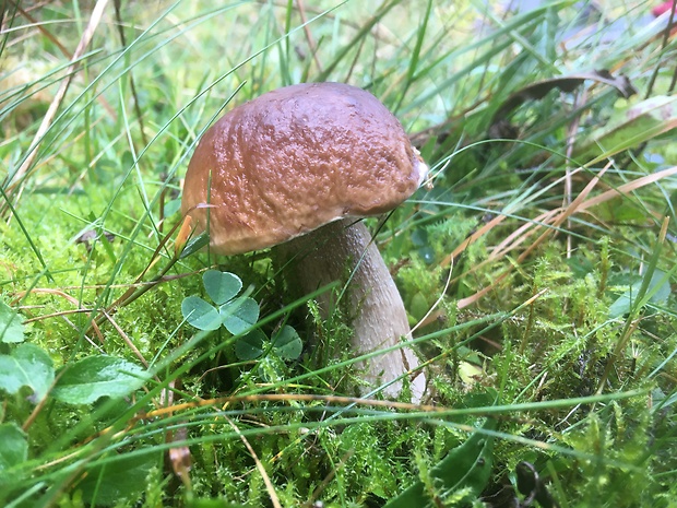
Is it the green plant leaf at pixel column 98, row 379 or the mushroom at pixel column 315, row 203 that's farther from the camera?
The more distant is the mushroom.
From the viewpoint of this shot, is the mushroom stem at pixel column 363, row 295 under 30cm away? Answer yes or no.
yes
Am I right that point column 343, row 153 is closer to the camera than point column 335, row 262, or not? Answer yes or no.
yes
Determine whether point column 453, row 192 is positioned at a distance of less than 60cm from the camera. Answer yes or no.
yes
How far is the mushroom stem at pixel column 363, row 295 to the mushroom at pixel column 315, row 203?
Estimated: 5.3cm.
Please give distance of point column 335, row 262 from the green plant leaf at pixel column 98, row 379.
Just about 9.1cm.
